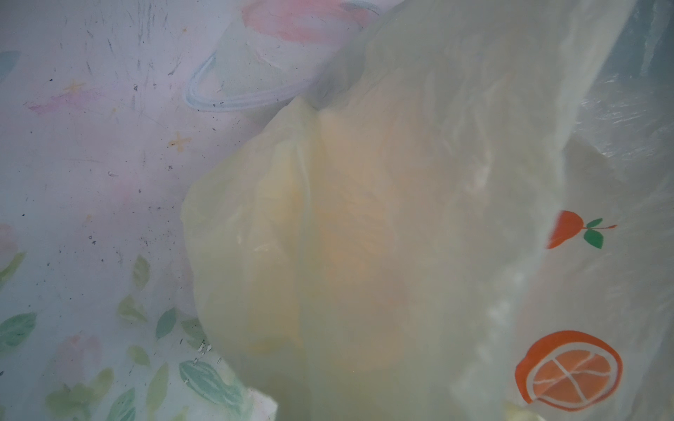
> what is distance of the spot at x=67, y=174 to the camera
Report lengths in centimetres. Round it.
24
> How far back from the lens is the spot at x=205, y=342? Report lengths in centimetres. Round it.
22
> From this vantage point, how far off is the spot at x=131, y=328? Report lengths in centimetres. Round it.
22
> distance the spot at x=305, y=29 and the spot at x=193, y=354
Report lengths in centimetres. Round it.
37
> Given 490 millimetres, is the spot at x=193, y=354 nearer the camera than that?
yes
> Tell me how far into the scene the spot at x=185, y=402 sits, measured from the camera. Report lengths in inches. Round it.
8
